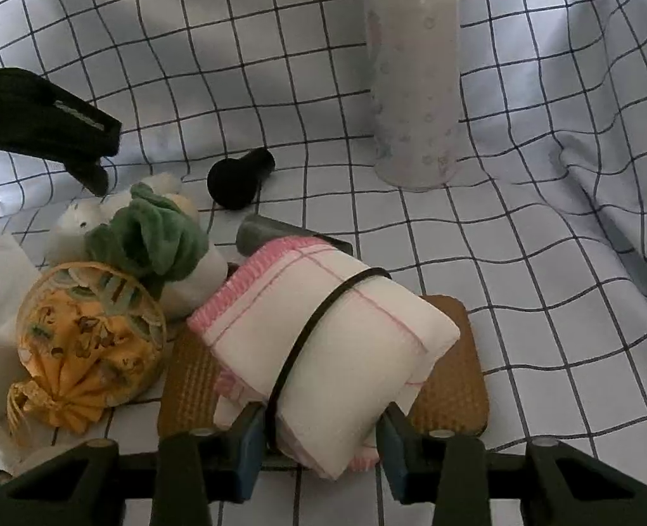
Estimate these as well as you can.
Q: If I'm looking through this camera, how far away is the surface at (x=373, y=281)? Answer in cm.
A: Roughly 14.0 cm
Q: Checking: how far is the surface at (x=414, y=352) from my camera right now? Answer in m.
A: Roughly 0.128 m
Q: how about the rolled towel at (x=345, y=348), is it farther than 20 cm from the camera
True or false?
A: False
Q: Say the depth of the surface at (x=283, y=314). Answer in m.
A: Roughly 0.136 m
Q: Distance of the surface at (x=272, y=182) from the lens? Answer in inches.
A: Roughly 14.0 in
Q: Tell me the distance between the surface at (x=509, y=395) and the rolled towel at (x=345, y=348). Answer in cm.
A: Roughly 11.4 cm
